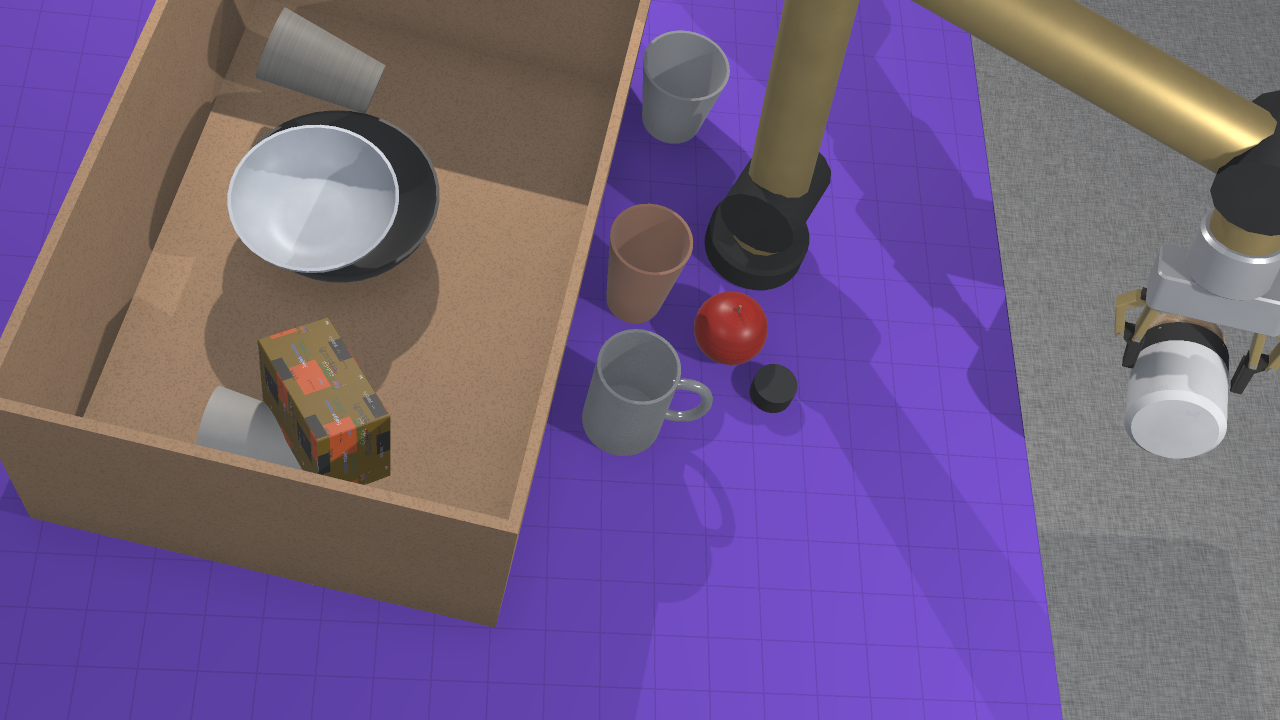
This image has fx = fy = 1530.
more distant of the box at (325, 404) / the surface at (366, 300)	the surface at (366, 300)
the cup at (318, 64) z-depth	140 cm
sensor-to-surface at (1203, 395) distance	129 cm
